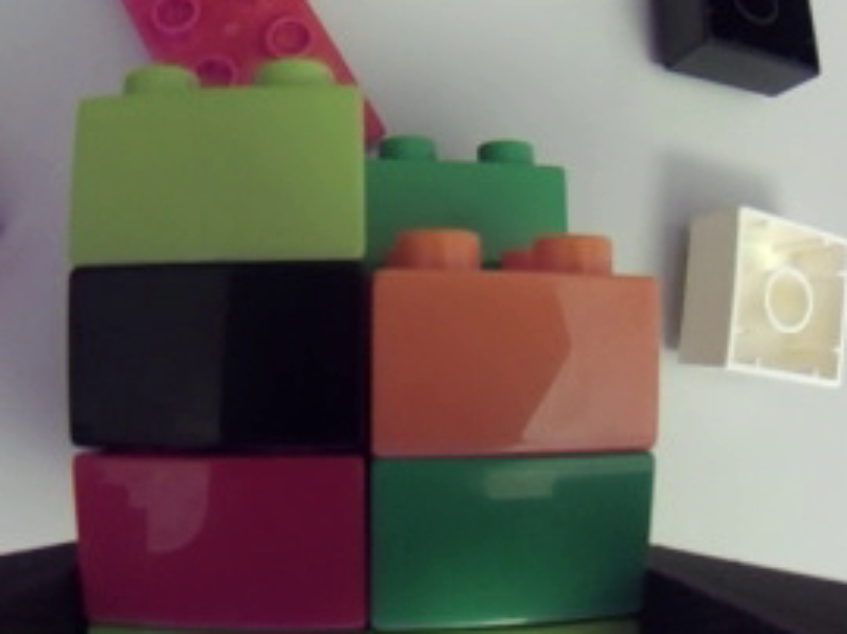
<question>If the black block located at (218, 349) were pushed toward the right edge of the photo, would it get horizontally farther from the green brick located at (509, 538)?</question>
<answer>No.</answer>
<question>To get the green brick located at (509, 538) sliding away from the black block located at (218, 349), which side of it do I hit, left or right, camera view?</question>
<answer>Left.</answer>
